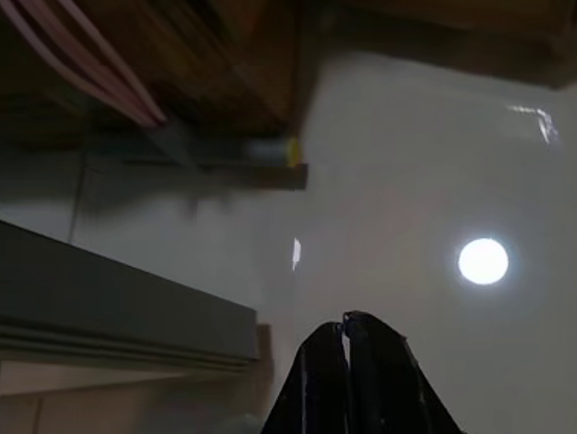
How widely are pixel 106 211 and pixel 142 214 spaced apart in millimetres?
56

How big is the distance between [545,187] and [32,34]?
478 mm

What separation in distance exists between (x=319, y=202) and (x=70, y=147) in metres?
0.339

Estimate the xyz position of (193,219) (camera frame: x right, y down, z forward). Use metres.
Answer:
(-0.110, 0.003, 0.715)

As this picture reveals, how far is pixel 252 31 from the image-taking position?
1.889ft

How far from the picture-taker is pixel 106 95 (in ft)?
1.678

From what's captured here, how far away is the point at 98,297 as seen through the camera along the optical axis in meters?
0.356

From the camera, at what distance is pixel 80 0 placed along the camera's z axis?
43.0 centimetres

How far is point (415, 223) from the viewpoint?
63.2 cm

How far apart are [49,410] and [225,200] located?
319mm

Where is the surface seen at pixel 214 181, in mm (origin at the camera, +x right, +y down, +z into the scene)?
(-86, -42, 716)

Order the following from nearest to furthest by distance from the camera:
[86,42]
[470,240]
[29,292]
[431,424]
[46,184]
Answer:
[431,424] → [29,292] → [86,42] → [470,240] → [46,184]

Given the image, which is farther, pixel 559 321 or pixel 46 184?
pixel 46 184

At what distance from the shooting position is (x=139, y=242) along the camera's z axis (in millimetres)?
739

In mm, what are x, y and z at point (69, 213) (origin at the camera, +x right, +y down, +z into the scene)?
(-279, -5, 788)

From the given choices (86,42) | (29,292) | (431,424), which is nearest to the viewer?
(431,424)

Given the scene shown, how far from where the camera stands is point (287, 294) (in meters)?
0.651

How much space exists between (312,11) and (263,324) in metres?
0.367

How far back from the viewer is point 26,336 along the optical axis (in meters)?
0.303

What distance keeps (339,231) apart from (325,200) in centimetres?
3.8

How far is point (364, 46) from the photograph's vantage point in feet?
2.299

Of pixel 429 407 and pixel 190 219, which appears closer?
pixel 429 407

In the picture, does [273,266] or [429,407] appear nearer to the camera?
[429,407]
